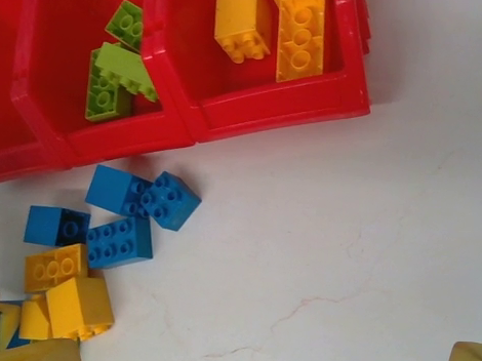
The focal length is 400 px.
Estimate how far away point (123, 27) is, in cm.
34.2
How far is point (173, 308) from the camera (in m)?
0.300
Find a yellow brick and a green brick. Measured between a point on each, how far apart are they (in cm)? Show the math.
Yellow brick: pixel (243, 15), depth ≈ 27.7 cm
Green brick: pixel (109, 101), depth ≈ 32.8 cm
Difference across the image ≈ 12.0 cm
Depth difference = 32.8 − 27.7 = 5.1 cm
Total distance = √(difference across the image² + depth difference²) = √(12.0² + 5.1²) = 13.0 cm
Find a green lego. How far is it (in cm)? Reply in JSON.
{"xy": [124, 27], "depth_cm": 34.3}
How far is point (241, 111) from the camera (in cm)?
25.9
